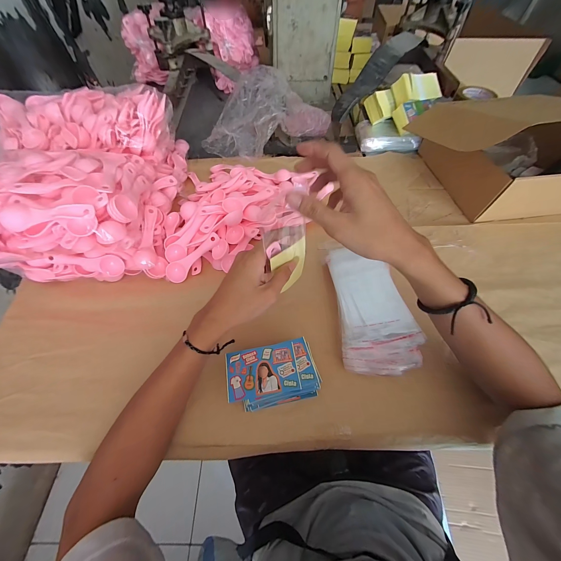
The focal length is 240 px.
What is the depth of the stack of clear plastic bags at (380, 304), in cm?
37.4
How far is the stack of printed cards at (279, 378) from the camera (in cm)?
31.9
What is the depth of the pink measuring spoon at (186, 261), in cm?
40.9
